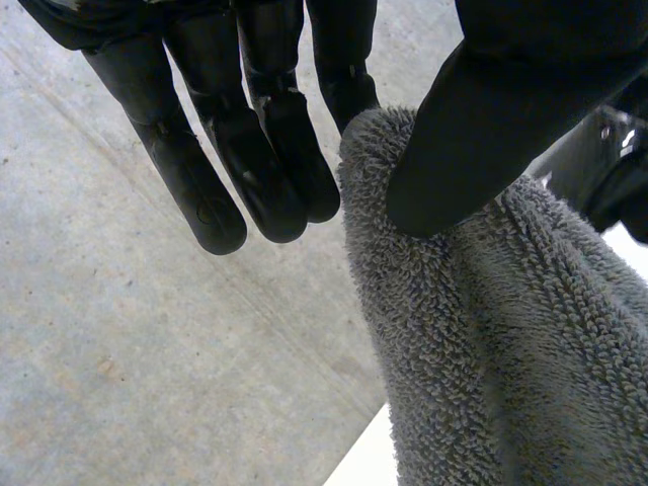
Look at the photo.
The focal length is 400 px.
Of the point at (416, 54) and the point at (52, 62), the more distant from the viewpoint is the point at (416, 54).
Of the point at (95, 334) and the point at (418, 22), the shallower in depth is the point at (95, 334).
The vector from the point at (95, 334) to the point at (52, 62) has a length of 0.52 m.
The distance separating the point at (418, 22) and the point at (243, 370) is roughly 0.95 m.
